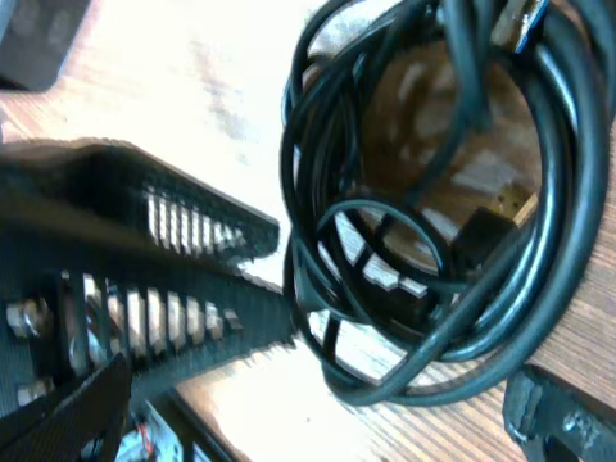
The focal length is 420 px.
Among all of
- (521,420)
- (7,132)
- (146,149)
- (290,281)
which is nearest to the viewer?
(521,420)

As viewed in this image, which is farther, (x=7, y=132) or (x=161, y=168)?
(x=7, y=132)

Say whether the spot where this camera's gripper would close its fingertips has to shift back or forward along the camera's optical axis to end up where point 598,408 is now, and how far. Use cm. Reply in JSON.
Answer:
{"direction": "back", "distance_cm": 2.6}

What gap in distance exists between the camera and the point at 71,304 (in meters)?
0.100

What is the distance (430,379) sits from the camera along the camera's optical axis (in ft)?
0.602

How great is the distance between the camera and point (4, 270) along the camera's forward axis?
8.9 centimetres

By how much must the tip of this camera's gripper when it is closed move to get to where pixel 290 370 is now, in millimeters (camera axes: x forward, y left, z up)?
(167, 14, -53)

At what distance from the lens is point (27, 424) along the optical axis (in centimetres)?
6.6

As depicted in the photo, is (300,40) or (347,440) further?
(347,440)

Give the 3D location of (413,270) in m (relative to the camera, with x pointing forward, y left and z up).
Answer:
(0.149, -0.038, -0.014)

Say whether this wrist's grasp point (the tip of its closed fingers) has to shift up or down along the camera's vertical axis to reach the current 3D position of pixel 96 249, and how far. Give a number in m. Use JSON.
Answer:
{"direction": "up", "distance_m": 0.030}

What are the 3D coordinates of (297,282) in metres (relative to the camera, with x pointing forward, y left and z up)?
(0.163, 0.004, -0.020)

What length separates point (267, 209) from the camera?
239 mm

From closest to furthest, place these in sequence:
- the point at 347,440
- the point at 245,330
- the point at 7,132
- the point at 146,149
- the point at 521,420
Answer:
the point at 521,420 → the point at 245,330 → the point at 347,440 → the point at 146,149 → the point at 7,132

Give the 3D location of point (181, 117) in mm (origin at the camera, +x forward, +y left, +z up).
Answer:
(277, 83, 75)

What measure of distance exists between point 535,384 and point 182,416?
36.0 centimetres

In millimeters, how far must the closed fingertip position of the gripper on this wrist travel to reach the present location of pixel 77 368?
63

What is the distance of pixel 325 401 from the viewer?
0.245m

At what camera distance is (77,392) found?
77 millimetres

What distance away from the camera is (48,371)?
0.102m

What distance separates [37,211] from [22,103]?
1.749ft

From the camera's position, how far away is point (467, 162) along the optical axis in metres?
0.151

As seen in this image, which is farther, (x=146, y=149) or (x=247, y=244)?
(x=146, y=149)

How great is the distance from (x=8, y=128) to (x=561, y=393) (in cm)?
72.0

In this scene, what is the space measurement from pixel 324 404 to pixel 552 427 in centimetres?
18.5

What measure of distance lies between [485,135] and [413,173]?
32 mm
